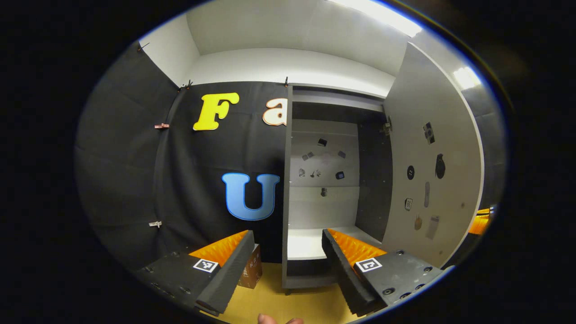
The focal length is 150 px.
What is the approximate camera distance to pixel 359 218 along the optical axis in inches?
24.26

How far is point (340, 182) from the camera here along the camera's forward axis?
27.03 inches

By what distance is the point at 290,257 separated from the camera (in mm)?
376

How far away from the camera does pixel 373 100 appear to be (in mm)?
451

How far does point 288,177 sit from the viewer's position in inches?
14.63

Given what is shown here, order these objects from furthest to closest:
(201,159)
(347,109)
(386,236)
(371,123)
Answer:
1. (201,159)
2. (371,123)
3. (347,109)
4. (386,236)

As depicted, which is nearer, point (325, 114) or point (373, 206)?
point (373, 206)

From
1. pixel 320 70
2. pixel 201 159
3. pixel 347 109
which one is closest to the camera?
pixel 347 109

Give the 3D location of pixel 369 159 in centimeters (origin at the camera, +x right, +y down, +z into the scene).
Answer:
(38.2, -2.2, 59.5)

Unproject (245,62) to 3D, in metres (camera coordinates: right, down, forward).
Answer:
(-0.342, -0.951, 0.859)

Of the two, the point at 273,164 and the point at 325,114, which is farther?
the point at 273,164

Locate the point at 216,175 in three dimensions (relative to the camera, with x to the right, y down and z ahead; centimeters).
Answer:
(-40.8, 7.2, 75.0)

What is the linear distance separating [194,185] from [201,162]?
0.162m

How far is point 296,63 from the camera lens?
0.887 m

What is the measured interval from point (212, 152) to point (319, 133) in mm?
616

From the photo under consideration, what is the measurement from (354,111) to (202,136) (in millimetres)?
830

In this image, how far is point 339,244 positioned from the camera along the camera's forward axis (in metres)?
0.112

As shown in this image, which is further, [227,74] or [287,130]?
[227,74]

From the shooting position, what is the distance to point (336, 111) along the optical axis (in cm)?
52.3

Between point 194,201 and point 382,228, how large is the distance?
0.963 metres

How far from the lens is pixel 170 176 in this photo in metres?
0.668

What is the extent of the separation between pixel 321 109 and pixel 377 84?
93.7cm

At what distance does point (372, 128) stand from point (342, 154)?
0.224 meters
